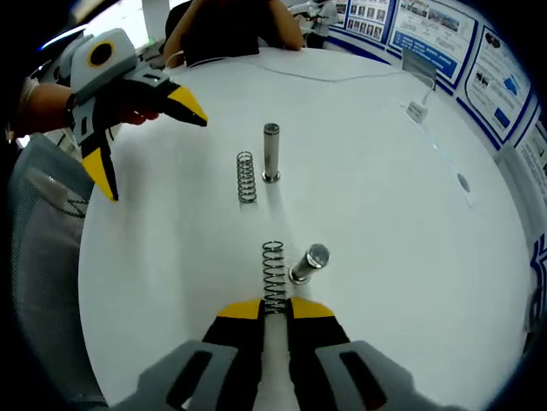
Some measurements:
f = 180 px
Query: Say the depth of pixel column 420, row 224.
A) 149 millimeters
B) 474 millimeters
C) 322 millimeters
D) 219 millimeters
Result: A
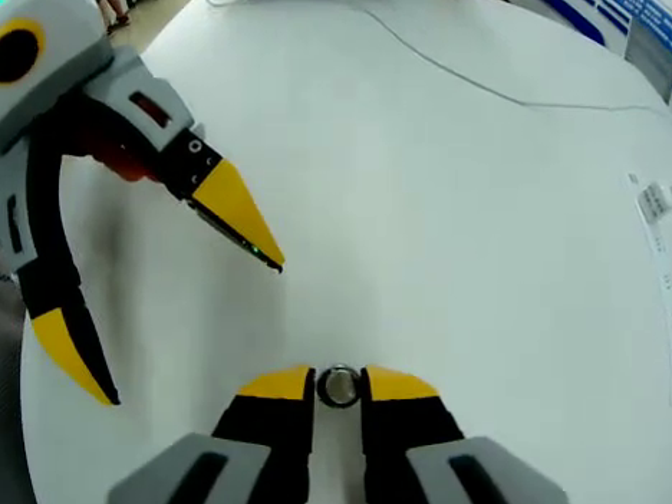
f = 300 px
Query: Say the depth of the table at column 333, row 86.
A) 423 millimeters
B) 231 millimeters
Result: B
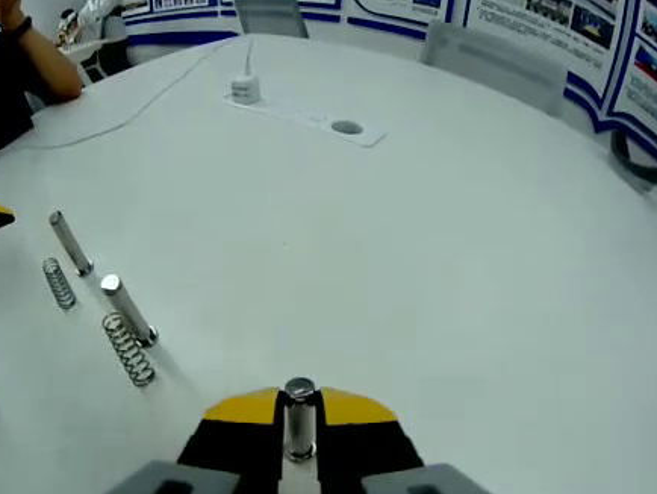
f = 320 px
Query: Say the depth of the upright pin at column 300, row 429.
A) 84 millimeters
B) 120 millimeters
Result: B
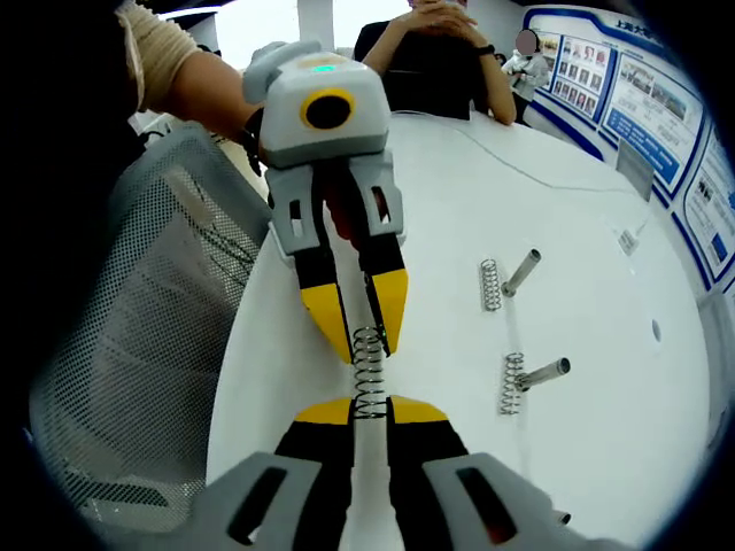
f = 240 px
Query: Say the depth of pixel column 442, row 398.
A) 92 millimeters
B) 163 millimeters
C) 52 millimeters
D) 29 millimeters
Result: B
